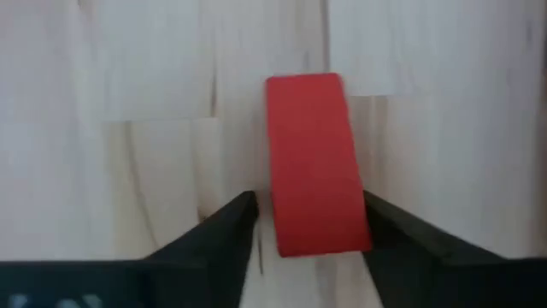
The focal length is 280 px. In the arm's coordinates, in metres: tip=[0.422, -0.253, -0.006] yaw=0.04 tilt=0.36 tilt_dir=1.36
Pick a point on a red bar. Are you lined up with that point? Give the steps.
Red bar: at (314, 162)
Where the gripper would land: (304, 203)
Gap right in the picture ~ -0.003 m
Gap up in the picture ~ 0.017 m
Picture right, in the arm's axes = (cos(yaw), sin(yaw)) = (cos(0.04), sin(0.04)) = (0.999, 0.040)
Picture up, in the arm's axes = (-sin(yaw), cos(yaw)) = (-0.040, 0.999)
Move = gap right * picture right + gap up * picture up = -0.003 * (0.999, 0.040) + 0.017 * (-0.040, 0.999) = (-0.004, 0.017) m
Goal = tip + move = (0.422, -0.253) + (-0.004, 0.017) = (0.418, -0.236) m
Distance to move = sqrt((-0.004)**2 + 0.017**2) = 0.017 m
Lined up (within 0.02 m)? 0.017 < 0.02, so yes
